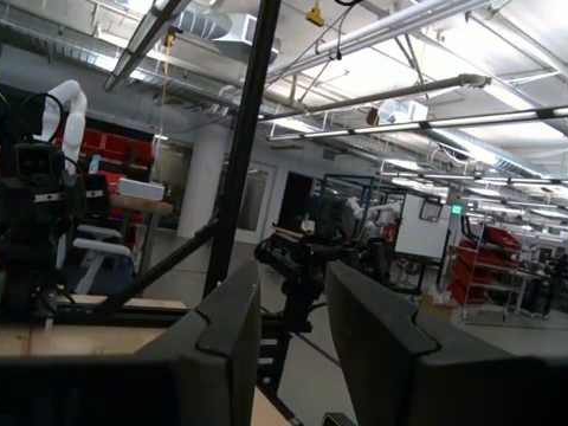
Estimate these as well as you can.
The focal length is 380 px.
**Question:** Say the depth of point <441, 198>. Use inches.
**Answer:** roughly 206.9 in

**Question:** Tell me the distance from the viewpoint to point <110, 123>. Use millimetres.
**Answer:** roughly 4081 mm

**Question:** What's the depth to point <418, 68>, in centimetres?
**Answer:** roughly 384.2 cm

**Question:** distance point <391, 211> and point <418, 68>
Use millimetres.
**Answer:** roughly 2030 mm

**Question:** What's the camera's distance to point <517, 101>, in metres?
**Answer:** roughly 4.007 m

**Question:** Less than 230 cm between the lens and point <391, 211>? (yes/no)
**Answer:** no

